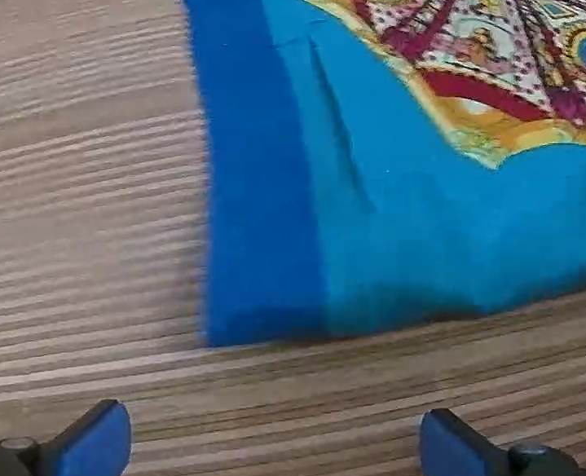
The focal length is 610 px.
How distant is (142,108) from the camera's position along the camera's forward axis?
211 mm

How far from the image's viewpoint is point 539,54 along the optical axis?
217 millimetres

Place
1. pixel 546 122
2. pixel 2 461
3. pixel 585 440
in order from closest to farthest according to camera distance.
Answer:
1. pixel 2 461
2. pixel 585 440
3. pixel 546 122

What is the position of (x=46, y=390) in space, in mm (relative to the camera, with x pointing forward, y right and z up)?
(154, -68, -41)

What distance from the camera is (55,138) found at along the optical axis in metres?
0.21

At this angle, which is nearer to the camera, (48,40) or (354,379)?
(354,379)

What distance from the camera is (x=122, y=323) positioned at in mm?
163

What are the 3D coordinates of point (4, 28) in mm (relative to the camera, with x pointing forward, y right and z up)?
(251, -134, 99)

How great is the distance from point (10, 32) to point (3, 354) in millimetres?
163

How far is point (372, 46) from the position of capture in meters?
0.22

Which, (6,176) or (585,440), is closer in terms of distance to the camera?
(585,440)

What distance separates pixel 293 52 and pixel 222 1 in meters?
0.05

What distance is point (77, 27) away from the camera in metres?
0.24

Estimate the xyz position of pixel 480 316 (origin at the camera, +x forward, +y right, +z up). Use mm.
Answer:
(165, 53, -22)

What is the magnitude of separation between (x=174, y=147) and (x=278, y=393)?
91 millimetres

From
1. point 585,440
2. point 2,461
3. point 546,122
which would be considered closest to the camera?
point 2,461

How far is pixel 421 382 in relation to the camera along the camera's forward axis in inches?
5.99

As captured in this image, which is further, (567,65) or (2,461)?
(567,65)

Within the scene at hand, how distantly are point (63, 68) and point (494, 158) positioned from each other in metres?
0.17

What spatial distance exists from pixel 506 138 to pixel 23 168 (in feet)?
0.55

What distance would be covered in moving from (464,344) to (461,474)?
6.0cm

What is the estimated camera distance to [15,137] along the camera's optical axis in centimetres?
20.8

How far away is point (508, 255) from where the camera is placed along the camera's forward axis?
170 millimetres
